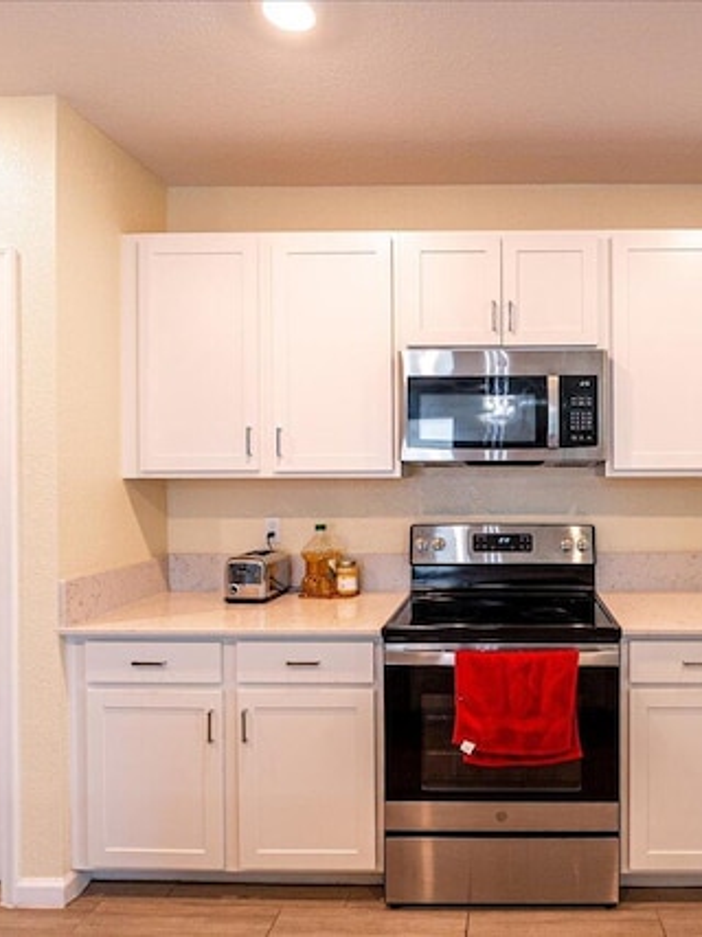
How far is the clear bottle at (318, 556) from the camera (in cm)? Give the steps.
Edge pixels: (322, 523), (320, 598)
Actual size ≈ 29.8 cm
Apparent size = √((322 - 320)² + (598 - 523)²) = 75 px
Focal length ≈ 770 px
Distance from the camera = focal length × actual size / apparent size = 770 × 29.8 / 75 = 305.9 cm
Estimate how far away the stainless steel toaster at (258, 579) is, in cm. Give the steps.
Edge pixels: (224, 576), (292, 576)
Actual size ≈ 25.3 cm
Apparent size = 292 - 224 = 68 px
Distance from the camera = focal length × actual size / apparent size = 770 × 25.3 / 68 = 286.5 cm
